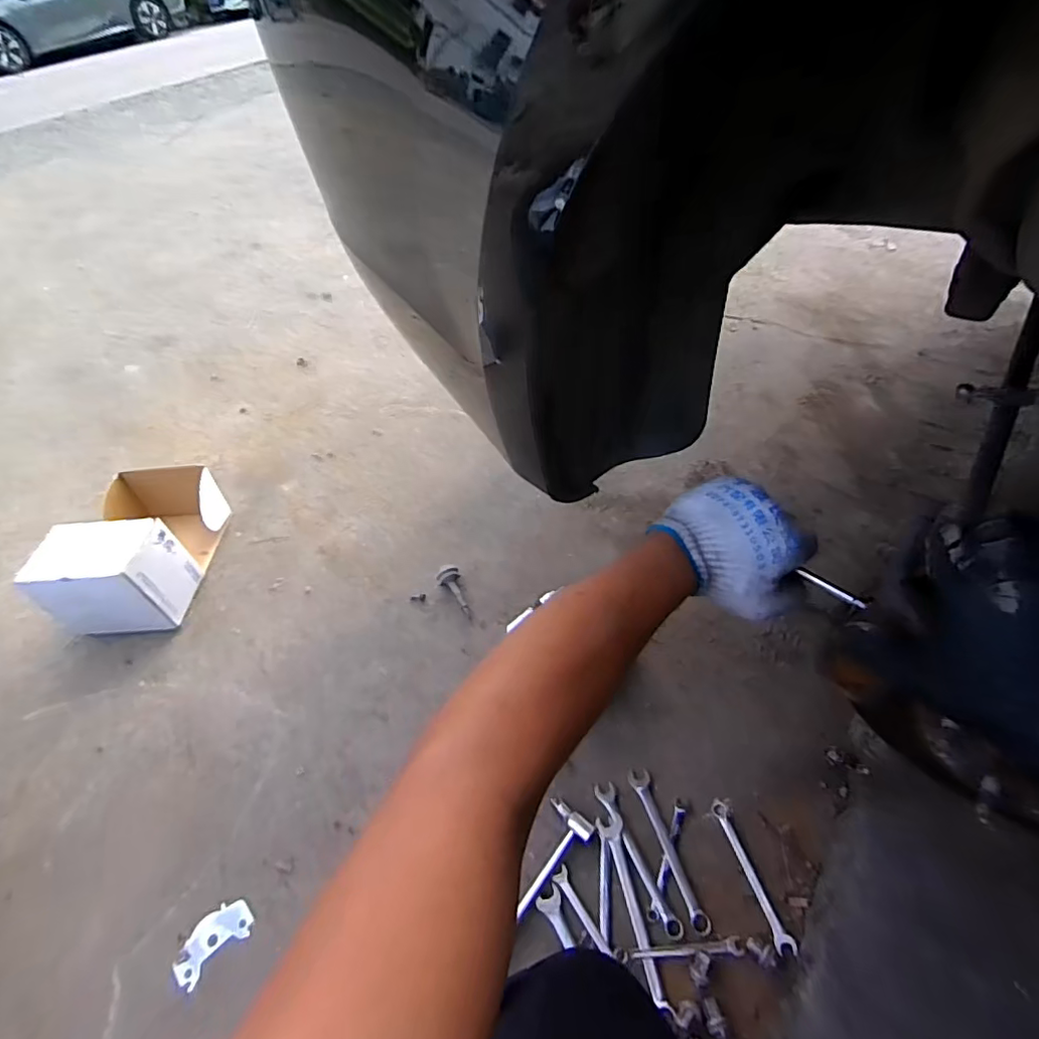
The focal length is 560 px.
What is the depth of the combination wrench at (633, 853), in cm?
75.8
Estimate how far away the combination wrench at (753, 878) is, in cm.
73.0
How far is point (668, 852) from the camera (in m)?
0.757
